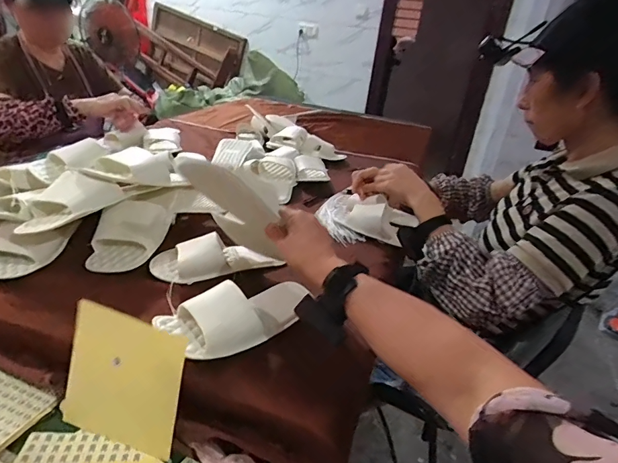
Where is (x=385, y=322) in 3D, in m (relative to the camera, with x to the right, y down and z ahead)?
(0.086, 0.102, 0.460)

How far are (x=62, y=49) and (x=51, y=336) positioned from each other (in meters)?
1.102

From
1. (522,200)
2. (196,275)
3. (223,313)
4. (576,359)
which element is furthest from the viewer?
(576,359)

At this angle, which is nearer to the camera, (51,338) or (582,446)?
(582,446)

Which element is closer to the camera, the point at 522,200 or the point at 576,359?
the point at 522,200

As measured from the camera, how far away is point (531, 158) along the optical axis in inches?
79.30

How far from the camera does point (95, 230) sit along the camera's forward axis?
2.341 ft

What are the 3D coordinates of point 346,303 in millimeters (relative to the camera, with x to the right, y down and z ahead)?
(45, 86, 491)

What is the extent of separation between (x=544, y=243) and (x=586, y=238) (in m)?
0.057

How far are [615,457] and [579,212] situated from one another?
0.454m

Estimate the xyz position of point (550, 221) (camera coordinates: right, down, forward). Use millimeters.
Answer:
(390, -17, 663)

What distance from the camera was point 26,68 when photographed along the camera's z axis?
47.84 inches

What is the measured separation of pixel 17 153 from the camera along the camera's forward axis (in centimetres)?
129.0

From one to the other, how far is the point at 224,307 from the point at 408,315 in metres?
0.243

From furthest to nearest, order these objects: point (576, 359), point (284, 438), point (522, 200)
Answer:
point (576, 359) → point (522, 200) → point (284, 438)

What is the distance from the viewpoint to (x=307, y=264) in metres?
0.528

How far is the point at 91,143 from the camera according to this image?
0.771 m

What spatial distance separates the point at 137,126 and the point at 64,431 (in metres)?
0.943

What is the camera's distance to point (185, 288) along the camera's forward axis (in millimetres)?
640

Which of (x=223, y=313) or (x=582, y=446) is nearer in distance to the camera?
(x=582, y=446)

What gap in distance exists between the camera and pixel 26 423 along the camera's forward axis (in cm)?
52.8

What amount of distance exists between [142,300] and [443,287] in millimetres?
499

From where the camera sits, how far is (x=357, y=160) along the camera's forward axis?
4.486 feet
